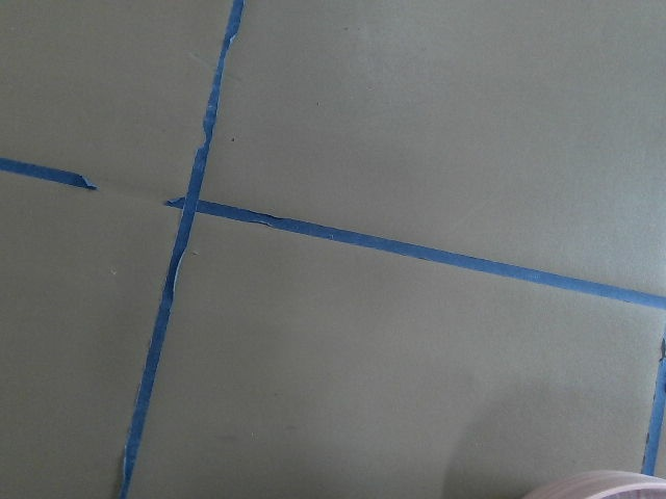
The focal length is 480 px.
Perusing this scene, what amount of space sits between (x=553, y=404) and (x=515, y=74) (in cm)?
27.3

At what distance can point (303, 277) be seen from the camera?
38.2 cm

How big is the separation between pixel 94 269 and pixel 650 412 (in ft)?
1.509

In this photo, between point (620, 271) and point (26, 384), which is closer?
point (26, 384)

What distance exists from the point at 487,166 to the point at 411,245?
91 millimetres

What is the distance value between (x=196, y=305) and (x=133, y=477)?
0.455 ft

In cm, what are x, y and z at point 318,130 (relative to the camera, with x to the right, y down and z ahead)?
(-1.2, -9.5, 38.9)

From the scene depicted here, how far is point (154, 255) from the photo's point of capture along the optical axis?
0.376m

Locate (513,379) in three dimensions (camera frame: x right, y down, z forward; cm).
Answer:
(14.4, 10.6, 38.6)

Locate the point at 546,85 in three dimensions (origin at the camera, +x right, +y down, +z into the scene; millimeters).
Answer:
(177, -135, 401)

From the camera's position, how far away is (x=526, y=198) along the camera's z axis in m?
0.395

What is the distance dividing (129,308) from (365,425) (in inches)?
8.10

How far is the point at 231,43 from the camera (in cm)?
38.9

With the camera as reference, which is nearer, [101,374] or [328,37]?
[101,374]

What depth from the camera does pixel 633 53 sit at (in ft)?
1.335

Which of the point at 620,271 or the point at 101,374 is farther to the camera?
the point at 620,271

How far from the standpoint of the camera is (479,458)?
381 mm

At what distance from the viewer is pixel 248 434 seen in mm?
373

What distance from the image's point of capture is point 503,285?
39.0 centimetres

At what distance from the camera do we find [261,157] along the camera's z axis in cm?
38.5

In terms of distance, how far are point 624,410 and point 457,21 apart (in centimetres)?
34.8
